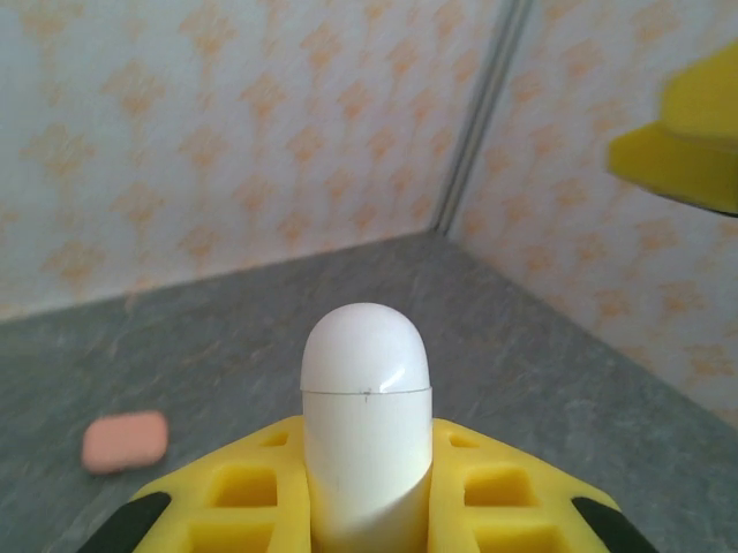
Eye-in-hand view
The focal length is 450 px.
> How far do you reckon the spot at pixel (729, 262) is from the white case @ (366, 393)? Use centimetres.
70.4
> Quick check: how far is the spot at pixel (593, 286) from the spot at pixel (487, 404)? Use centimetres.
33.8
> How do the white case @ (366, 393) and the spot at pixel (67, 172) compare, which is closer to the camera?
white case @ (366, 393)
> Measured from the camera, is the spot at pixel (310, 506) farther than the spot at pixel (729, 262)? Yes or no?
no
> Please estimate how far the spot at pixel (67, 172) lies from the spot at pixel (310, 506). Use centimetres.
49.3
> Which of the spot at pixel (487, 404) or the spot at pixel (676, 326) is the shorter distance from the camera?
spot at pixel (487, 404)
